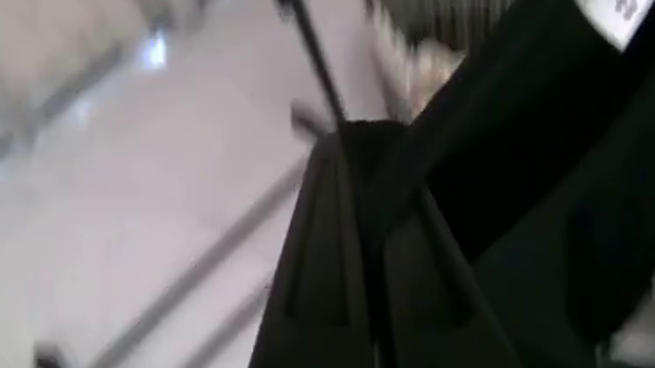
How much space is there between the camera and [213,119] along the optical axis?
1362 millimetres

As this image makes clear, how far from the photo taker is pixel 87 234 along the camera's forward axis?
1.271 meters

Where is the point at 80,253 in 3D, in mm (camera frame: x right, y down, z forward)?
(-544, 154, 1248)

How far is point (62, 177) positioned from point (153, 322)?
0.497m

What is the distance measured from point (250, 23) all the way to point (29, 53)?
0.565 meters

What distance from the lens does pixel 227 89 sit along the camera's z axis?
1404 millimetres

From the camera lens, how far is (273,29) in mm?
1480

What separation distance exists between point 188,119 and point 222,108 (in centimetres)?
8.8

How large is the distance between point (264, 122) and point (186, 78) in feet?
0.947

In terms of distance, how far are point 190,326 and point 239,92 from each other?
0.578m

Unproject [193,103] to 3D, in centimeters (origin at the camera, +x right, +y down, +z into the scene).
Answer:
(-33.0, -20.0, 140.4)

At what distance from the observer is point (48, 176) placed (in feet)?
4.554

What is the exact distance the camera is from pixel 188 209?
124.1cm

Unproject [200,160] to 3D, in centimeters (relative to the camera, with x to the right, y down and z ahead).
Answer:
(-28.9, -5.5, 130.4)

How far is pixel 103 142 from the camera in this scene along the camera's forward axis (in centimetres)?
140.7

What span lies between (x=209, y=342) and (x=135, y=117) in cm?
64.2

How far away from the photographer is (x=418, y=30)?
45.08 inches

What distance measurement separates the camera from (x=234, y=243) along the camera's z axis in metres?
1.163
